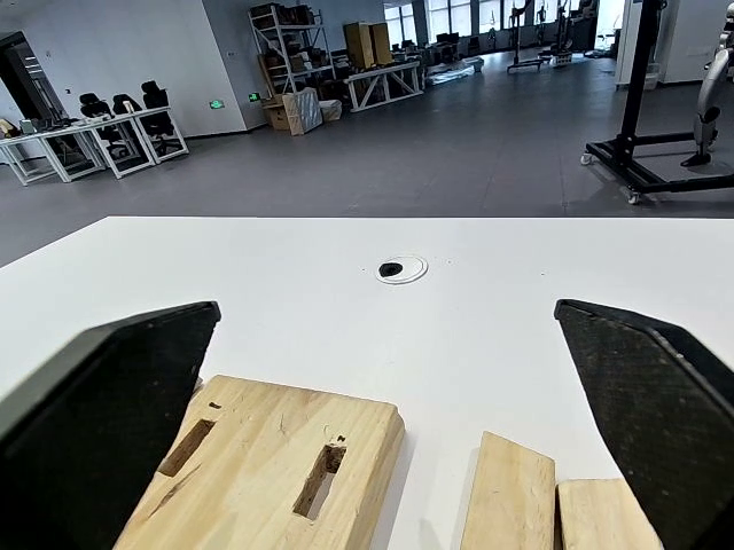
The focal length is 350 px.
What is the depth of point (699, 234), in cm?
33.1
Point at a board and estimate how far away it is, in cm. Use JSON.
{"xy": [510, 515], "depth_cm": 15.1}
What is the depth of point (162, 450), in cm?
7.3
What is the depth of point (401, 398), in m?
0.237
